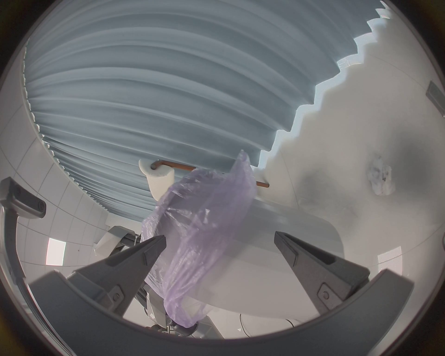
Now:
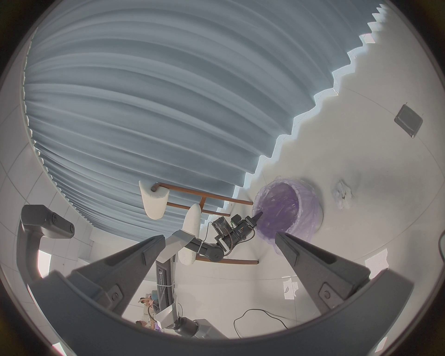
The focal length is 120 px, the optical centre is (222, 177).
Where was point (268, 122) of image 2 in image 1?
[286, 89]
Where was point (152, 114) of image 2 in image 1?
[153, 87]
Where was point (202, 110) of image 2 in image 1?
[207, 76]
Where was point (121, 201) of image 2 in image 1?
[132, 185]
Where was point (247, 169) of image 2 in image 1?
[263, 146]
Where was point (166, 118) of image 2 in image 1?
[169, 90]
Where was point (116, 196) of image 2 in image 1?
[126, 180]
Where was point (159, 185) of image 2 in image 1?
[161, 163]
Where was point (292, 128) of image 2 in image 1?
[314, 97]
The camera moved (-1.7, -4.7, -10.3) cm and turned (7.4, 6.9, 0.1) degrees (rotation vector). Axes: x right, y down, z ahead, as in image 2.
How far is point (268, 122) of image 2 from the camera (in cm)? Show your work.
Match in image 1: (286, 89)
Lens distortion: too large to triangulate
Estimated depth ~ 68.2 cm
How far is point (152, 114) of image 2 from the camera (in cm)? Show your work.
Match in image 1: (153, 87)
Lens distortion: too large to triangulate
Estimated depth ~ 63.7 cm
